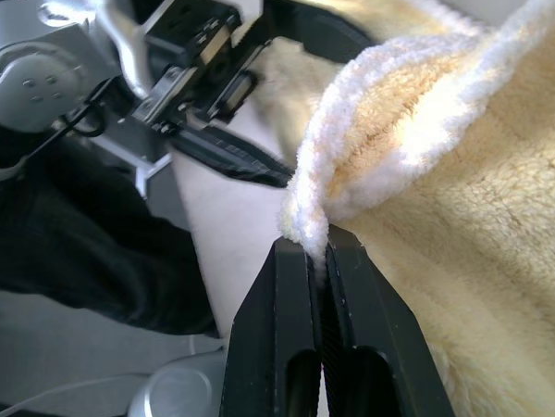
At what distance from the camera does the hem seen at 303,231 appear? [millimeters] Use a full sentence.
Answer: The hem seen at 303,231 has a depth from the camera of 80 millimeters.
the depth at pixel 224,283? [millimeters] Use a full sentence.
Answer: The distance between the lens and pixel 224,283 is 212 millimeters.
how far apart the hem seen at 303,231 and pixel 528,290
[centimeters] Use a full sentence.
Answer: The segment joining the hem seen at 303,231 and pixel 528,290 has a length of 6.3 centimeters.
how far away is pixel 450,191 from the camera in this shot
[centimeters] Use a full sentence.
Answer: From where the picture was taken, pixel 450,191 is about 9.9 centimeters away.
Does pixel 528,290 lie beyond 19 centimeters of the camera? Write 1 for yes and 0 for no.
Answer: 0
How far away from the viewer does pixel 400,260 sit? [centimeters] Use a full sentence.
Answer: In this image, the depth of pixel 400,260 is roughly 10.3 centimeters.
